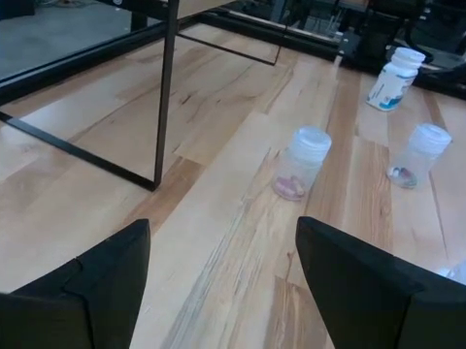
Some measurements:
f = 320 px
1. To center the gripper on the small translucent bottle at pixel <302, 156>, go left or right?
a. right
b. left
a
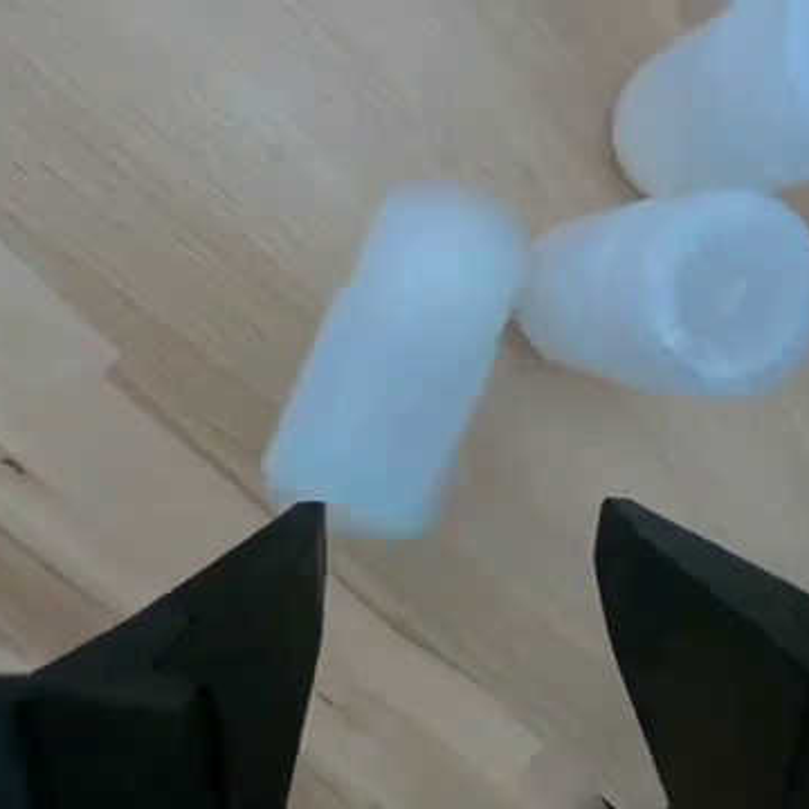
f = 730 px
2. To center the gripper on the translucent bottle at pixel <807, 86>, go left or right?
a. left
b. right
b
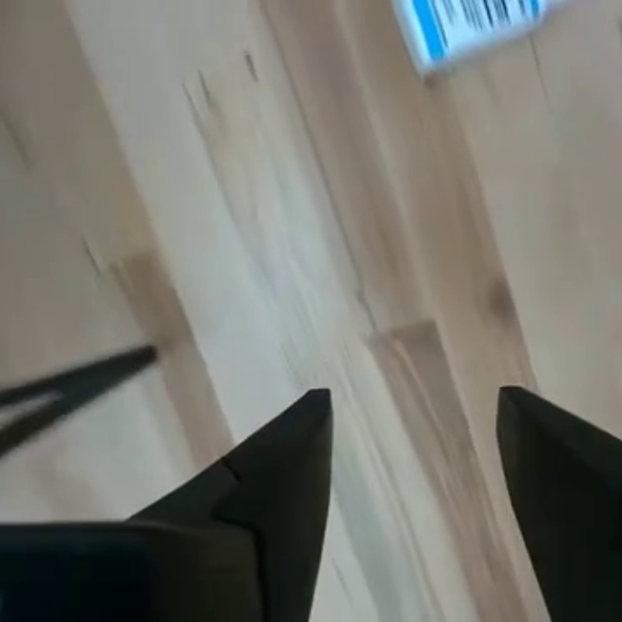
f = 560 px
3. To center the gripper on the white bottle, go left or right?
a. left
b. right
b
